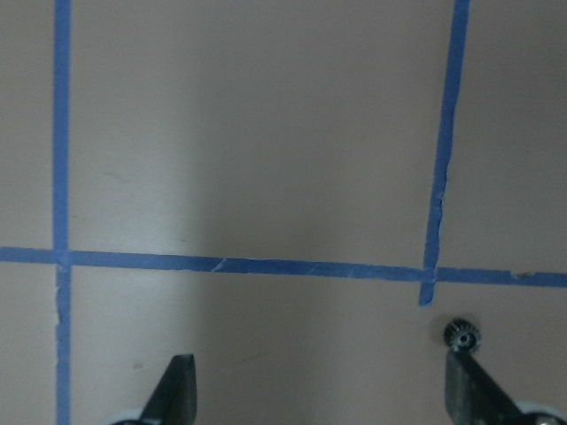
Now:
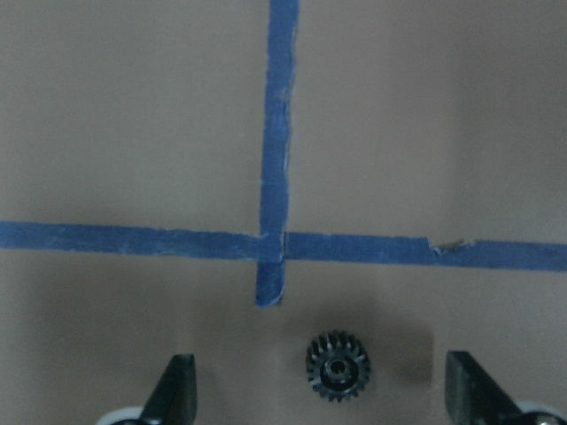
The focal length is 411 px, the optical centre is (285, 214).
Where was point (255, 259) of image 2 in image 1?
[419, 281]
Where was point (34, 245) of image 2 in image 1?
[301, 273]
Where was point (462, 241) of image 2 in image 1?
[528, 272]
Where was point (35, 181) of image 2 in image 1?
[304, 239]
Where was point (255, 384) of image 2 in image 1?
[415, 348]
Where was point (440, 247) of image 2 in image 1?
[517, 275]
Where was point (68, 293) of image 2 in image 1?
[317, 299]
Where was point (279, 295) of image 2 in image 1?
[431, 300]
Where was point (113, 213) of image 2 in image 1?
[345, 256]
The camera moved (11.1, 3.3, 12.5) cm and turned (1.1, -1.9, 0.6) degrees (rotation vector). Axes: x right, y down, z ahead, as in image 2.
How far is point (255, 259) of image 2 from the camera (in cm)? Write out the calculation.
Match in image 1: (419, 281)
Lens distortion: small
Corrected for the turn = (419, 281) rotated by (-1.1, 1.9, -0.6) degrees = (435, 288)
Shift in x = 435 - 255 = 180 px
Pixels from centre = 435 - 285 = 150 px
Depth = (focal length × move right - pixels from centre × move ahead) / shift = (411 × 11.1 - 150 × 12.5) / 180 = (4562.1 - 1875) / 180 = 2687.1 / 180 = 14.9 cm
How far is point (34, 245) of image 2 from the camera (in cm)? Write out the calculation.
Match in image 1: (301, 273)
Lens distortion: small
Corrected for the turn = (301, 273) rotated by (-1.1, 1.9, -0.6) degrees = (315, 281)
Shift in x = 315 - 34 = 281 px
Pixels from centre = 315 - 285 = 30 px
Depth = (focal length × move right - pixels from centre × move ahead) / shift = (411 × 11.1 - 30 × 12.5) / 281 = (4562.1 - 375) / 281 = 4187.1 / 281 = 14.9 cm
